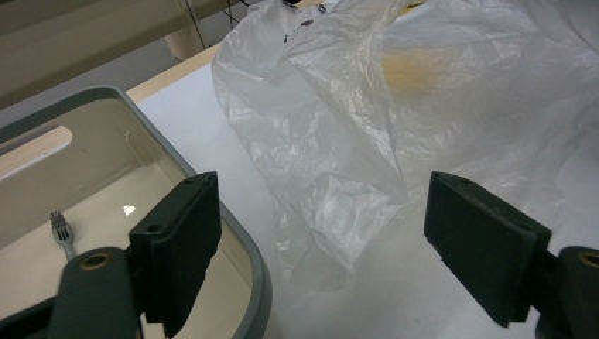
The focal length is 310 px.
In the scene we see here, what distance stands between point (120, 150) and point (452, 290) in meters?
0.306

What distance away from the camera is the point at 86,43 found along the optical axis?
1.304 metres

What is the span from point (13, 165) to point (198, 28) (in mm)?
1395

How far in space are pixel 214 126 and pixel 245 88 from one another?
2.70 inches

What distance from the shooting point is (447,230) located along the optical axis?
8.9 cm

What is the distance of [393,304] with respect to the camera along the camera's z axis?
19.1 cm

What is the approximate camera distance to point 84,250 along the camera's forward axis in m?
0.252

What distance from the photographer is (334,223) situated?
23.1 centimetres

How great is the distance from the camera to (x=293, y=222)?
244 mm

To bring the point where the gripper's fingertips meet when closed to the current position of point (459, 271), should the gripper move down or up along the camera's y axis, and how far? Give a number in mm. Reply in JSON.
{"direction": "down", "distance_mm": 21}

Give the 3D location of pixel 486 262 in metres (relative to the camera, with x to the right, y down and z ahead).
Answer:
(0.046, 0.023, 0.075)

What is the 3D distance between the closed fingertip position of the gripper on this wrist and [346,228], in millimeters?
120

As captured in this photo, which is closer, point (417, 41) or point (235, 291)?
point (235, 291)

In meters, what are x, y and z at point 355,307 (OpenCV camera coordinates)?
(0.035, 0.087, 0.193)

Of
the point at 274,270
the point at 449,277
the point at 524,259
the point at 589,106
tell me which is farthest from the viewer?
the point at 589,106

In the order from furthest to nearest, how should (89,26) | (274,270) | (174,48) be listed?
(174,48)
(89,26)
(274,270)

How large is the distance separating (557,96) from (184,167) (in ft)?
1.112

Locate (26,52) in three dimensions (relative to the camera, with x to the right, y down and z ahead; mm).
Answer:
(-1072, -460, 1196)

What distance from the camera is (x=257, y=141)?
1.002ft

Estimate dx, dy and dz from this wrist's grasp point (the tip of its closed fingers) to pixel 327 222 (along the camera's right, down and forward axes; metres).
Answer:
(0.012, 0.033, 0.121)

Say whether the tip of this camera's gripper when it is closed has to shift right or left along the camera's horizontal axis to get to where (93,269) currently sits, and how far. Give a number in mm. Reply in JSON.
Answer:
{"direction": "left", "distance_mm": 51}

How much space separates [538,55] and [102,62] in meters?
1.606

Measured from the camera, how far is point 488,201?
78mm

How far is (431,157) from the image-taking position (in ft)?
0.874

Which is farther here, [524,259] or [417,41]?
[417,41]

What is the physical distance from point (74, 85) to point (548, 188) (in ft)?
8.287

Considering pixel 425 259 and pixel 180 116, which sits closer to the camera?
pixel 425 259
